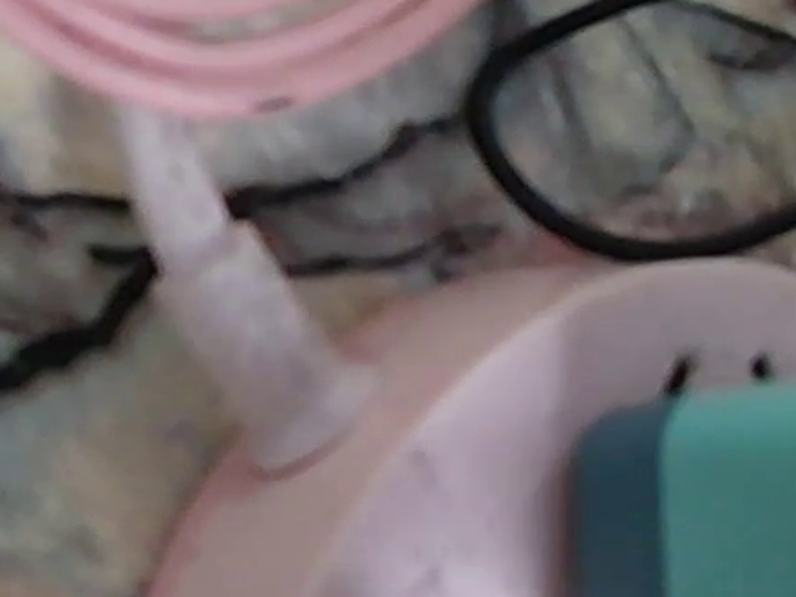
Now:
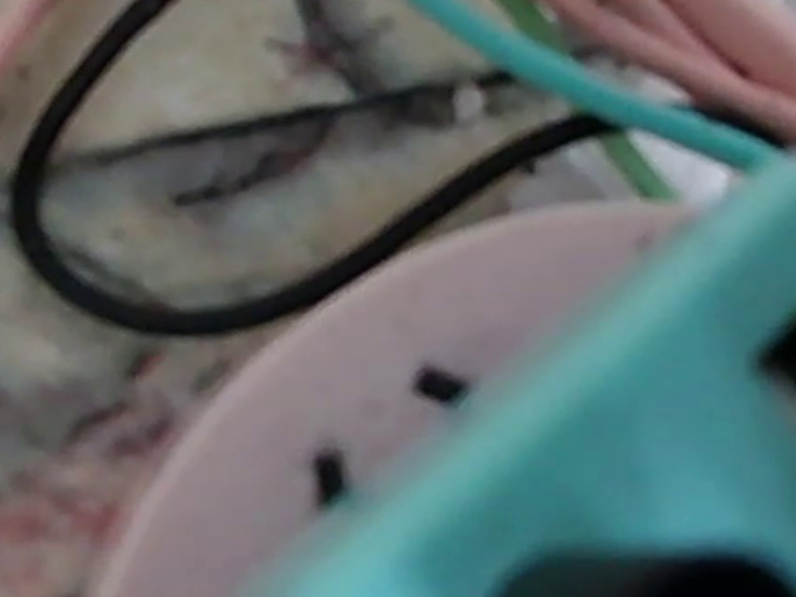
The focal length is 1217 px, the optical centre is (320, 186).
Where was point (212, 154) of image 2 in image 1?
[734, 36]
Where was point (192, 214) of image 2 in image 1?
[717, 71]
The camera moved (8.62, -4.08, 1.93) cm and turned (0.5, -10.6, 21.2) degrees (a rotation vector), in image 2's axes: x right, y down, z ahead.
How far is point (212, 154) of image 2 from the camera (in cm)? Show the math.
In image 1: (734, 36)
Lens distortion: too large to triangulate
Estimated depth ≈ 13.0 cm
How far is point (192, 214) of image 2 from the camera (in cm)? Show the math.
In image 1: (717, 71)
Lens distortion: too large to triangulate
Estimated depth ≈ 12.7 cm
